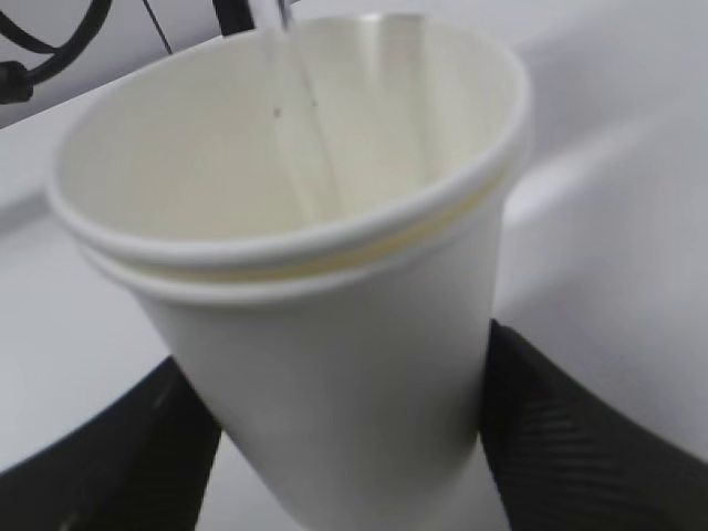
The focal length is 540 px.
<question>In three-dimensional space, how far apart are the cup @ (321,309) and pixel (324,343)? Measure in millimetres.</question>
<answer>8 millimetres</answer>
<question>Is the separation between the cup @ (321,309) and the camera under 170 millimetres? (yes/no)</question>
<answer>Yes</answer>
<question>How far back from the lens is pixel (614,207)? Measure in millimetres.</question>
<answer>228 millimetres</answer>
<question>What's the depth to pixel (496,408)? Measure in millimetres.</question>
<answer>107 millimetres</answer>
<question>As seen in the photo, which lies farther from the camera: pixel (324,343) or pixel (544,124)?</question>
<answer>Pixel (544,124)</answer>
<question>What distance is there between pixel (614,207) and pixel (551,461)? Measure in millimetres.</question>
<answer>172 millimetres</answer>
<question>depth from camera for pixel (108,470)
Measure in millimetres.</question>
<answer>69 millimetres</answer>
